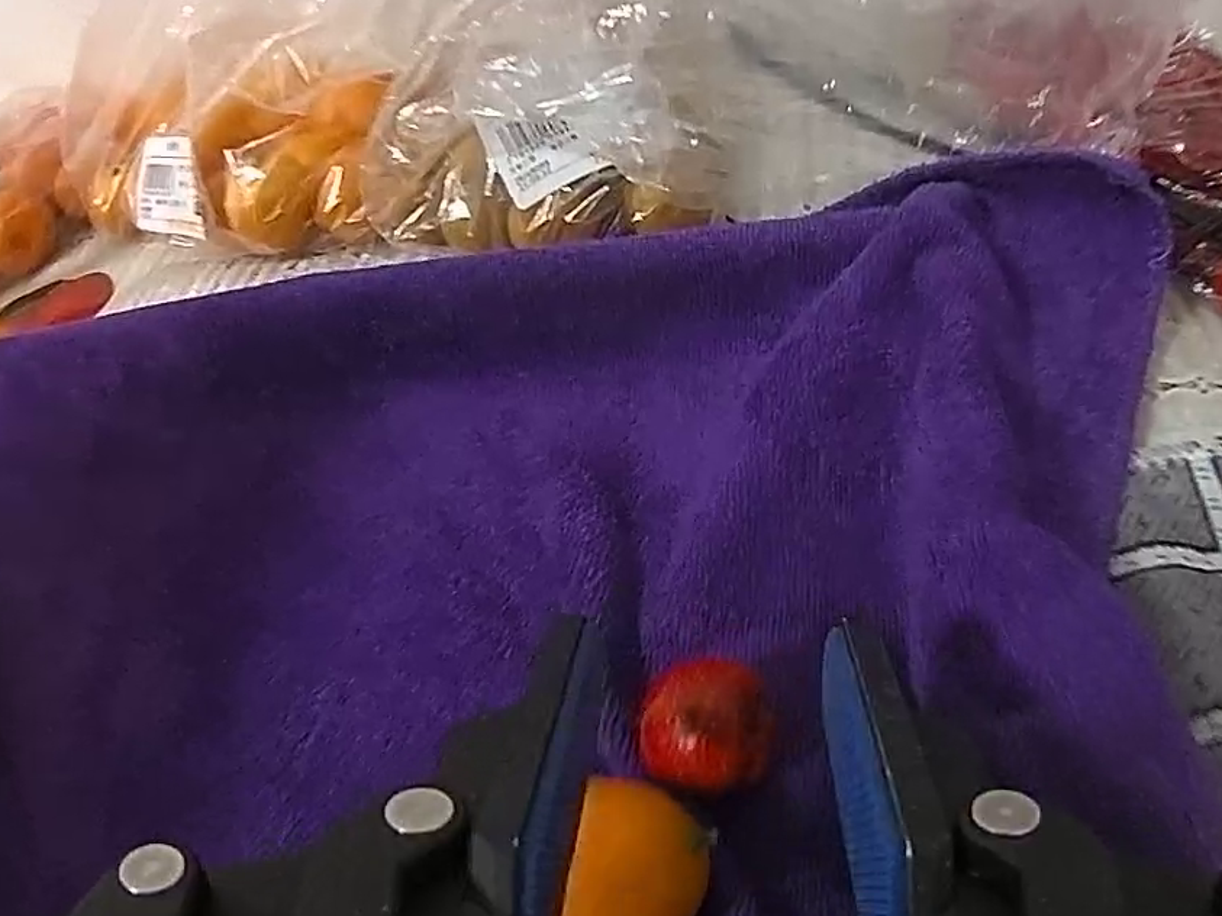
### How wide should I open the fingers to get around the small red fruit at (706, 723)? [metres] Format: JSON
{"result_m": 0.023}

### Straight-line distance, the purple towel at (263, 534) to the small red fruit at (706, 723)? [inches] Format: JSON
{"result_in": 5.0}

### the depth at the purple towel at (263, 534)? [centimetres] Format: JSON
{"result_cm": 20.0}

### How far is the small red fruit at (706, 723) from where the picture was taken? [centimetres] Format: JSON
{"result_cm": 14.1}

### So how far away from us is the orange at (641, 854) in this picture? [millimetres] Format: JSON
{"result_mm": 120}

